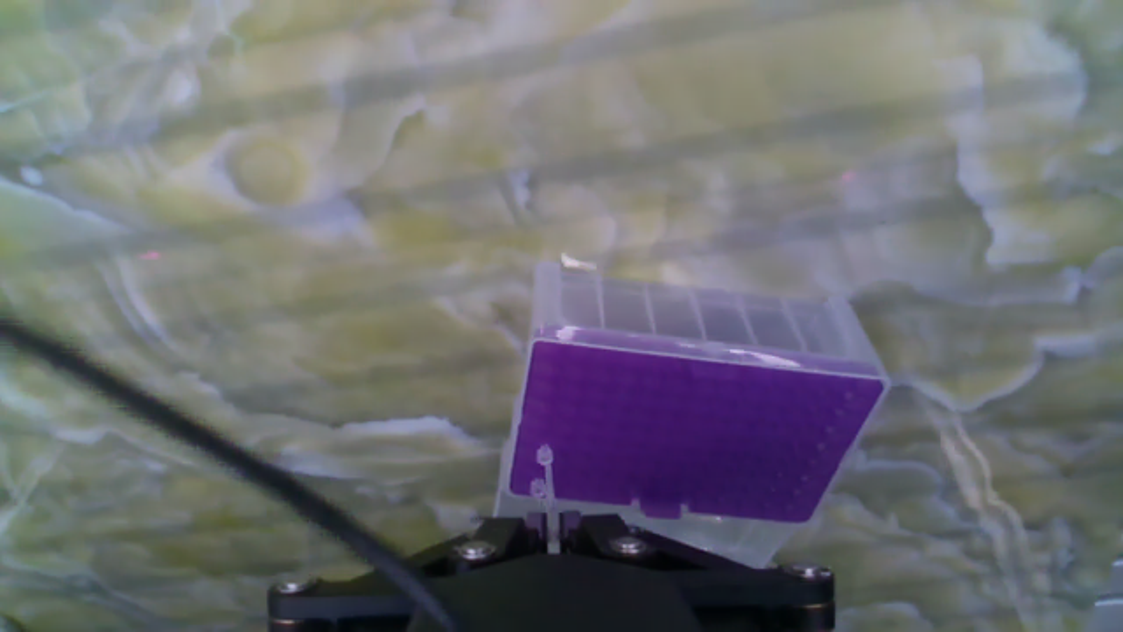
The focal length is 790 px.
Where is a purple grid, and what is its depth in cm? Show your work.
Position in the image: (720, 438)
Edges: (522, 420), (841, 456)
Size in pixels = √((841 − 522)² + (456 − 420)²) = 321 px
Real size ≈ 11.7 cm
Distance = focal length × real size / size in pixels = 790 × 11.7 / 321 = 28.8 cm
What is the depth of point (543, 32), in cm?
23.8
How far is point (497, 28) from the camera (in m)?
0.24
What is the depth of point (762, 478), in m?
0.30
